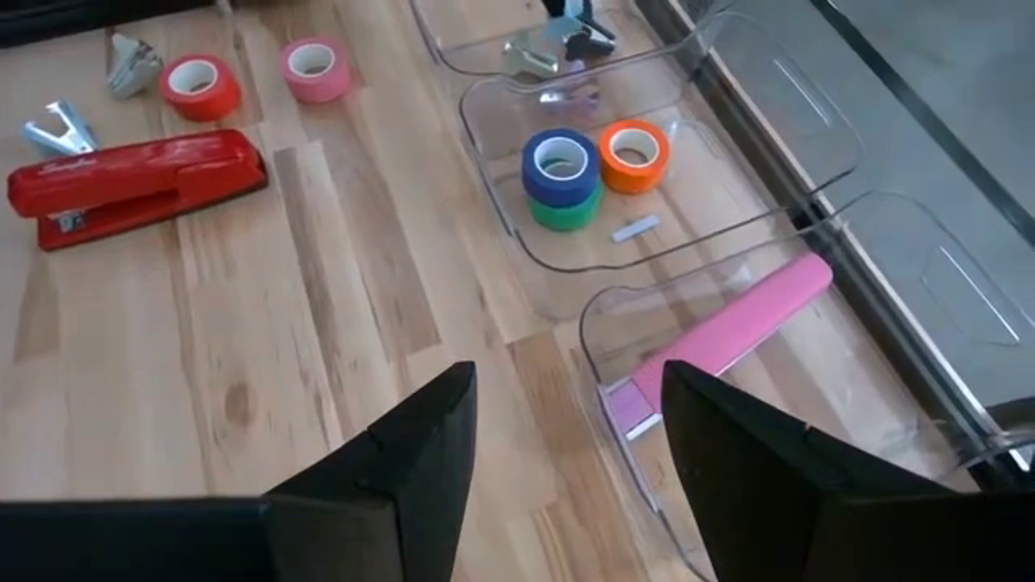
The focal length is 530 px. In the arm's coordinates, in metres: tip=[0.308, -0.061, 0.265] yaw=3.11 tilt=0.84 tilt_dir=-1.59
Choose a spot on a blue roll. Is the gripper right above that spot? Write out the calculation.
Blue roll: pixel (558, 151)
Spot straight below the gripper: (546, 507)
Error right in the image ≈ 0.013 m
Error up in the image ≈ 0.264 m
Image right, in the arm's axes = (cos(yaw), sin(yaw)) = (cos(3.11), sin(3.11)) = (-1.000, 0.032)
Image up, in the arm's axes = (-sin(yaw), cos(yaw)) = (-0.032, -1.000)
Move = error right × image right + error up × image up = 0.013 × (-1.000, 0.032) + 0.264 × (-0.032, -1.000) = (-0.021, -0.264) m
Goal = tip + move = (0.308, -0.061) + (-0.021, -0.264) = (0.287, -0.325) m
Length of the move = √((-0.021)² + (-0.264)²) = 0.265 m
Lined up (within 0.02 m)? 0.265 ≥ 0.02, so no
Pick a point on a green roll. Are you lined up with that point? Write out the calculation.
Green roll: pixel (570, 219)
Spot straight below the gripper: (546, 507)
Error right in the image ≈ 0.022 m
Error up in the image ≈ 0.220 m
Image right, in the arm's axes = (cos(yaw), sin(yaw)) = (cos(3.11), sin(3.11)) = (-1.000, 0.032)
Image up, in the arm's axes = (-sin(yaw), cos(yaw)) = (-0.032, -1.000)
Move = error right × image right + error up × image up = 0.022 × (-1.000, 0.032) + 0.220 × (-0.032, -1.000) = (-0.029, -0.219) m
Goal = tip + move = (0.308, -0.061) + (-0.029, -0.219) = (0.279, -0.280) m
Length of the move = √((-0.029)² + (-0.219)²) = 0.221 m
Lined up (within 0.02 m)? 0.221 ≥ 0.02, so no
